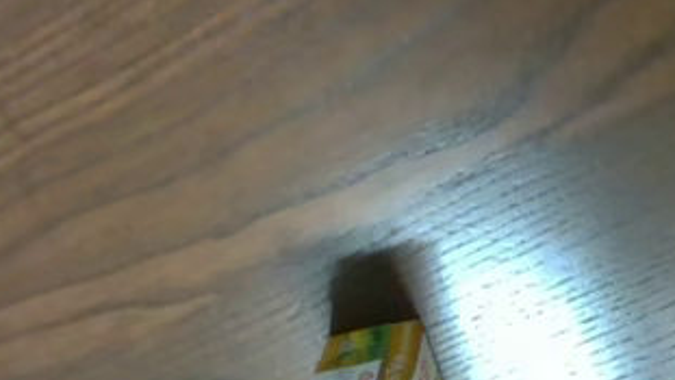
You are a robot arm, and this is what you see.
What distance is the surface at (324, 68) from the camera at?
About 235 mm.

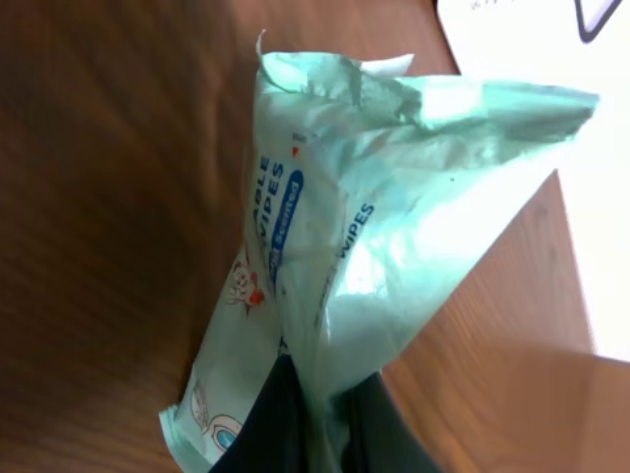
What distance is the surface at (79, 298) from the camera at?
About 109 mm.

